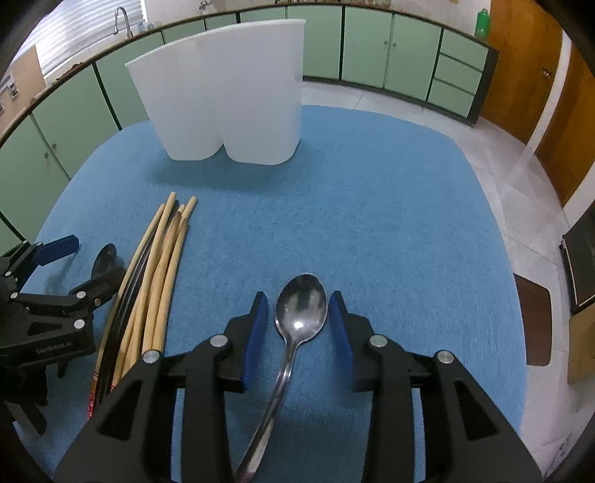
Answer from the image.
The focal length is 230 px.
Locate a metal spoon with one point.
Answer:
(301, 310)
